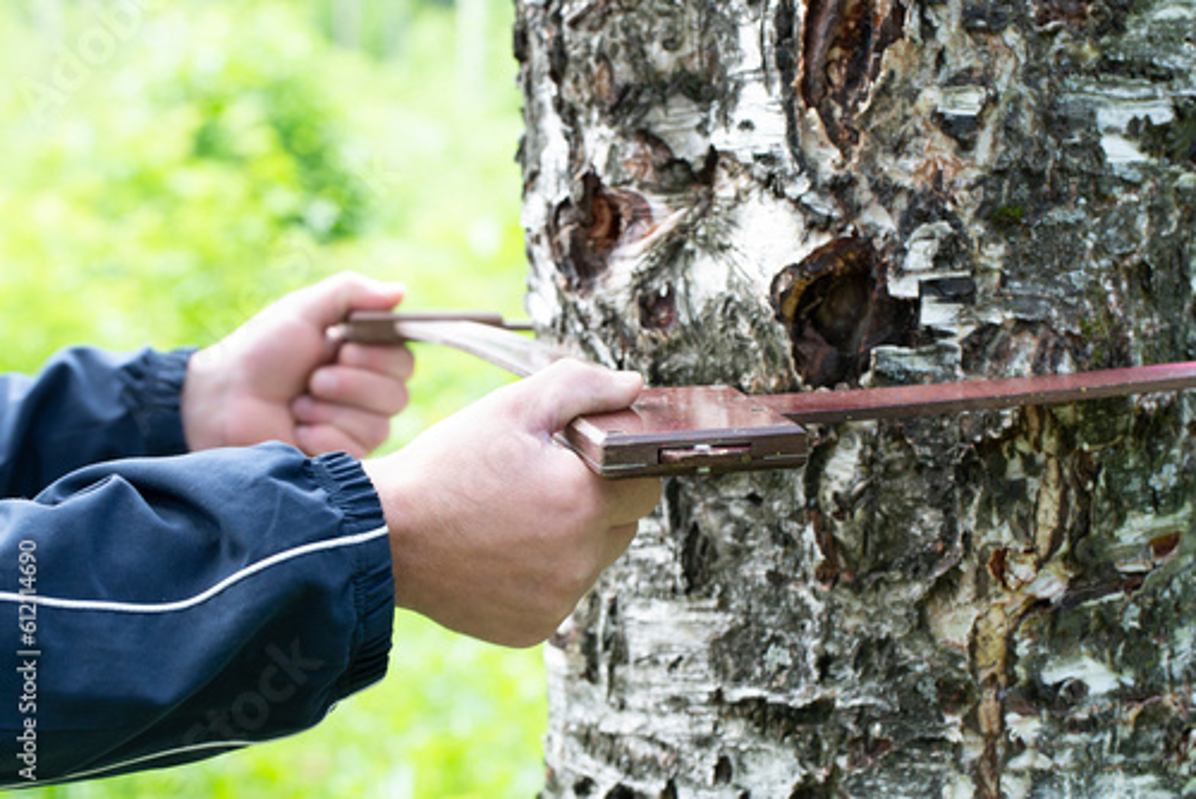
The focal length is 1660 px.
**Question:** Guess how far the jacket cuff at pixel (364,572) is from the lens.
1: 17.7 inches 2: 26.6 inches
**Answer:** 2

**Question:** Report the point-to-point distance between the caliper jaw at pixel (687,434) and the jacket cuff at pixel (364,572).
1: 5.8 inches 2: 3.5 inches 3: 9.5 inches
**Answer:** 1

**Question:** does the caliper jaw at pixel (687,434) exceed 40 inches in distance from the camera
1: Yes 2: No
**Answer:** 2

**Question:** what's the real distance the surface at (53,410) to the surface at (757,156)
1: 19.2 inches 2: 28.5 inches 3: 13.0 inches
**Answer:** 1

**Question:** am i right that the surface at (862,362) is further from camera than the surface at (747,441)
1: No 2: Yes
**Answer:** 2

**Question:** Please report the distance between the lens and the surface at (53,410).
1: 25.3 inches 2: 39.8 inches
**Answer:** 2

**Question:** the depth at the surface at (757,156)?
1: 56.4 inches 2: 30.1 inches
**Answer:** 2

